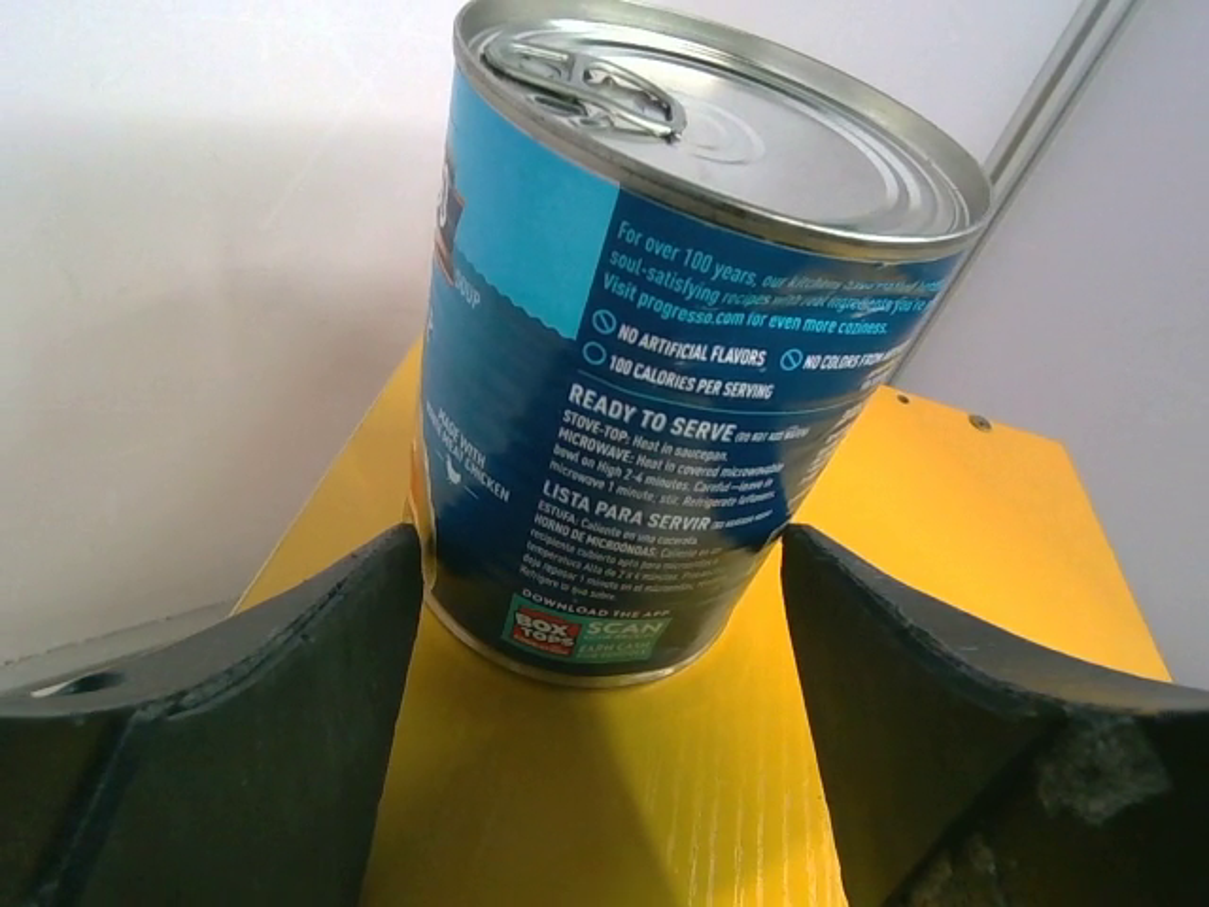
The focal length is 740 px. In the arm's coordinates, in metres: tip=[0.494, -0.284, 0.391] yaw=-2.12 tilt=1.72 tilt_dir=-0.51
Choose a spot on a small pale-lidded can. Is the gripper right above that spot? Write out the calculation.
Small pale-lidded can: pixel (703, 235)
Going straight down, the gripper lands at: (568, 630)
Error right in the image: about -0.005 m (measured parallel to the ground, though from here the point appears right of the landing spot)
Error up in the image: about -0.017 m (measured parallel to the ground, though from here the point appears above the landing spot)
Image right, in the arm's axes = (cos(yaw), sin(yaw)) = (cos(-2.12), sin(-2.12)) = (-0.522, -0.853)
Image up, in the arm's axes = (-sin(yaw), cos(yaw)) = (0.853, -0.522)
Move = error right * image right + error up * image up = -0.005 * (-0.522, -0.853) + (-0.017) * (0.853, -0.522) = (-0.012, 0.013) m
Target = tip + move = (0.494, -0.284) + (-0.012, 0.013) = (0.482, -0.271) m
Distance to move = sqrt((-0.012)^2 + 0.013^2) = 0.018 m
Lined up (within 0.02 m)? 0.018 < 0.02, so yes
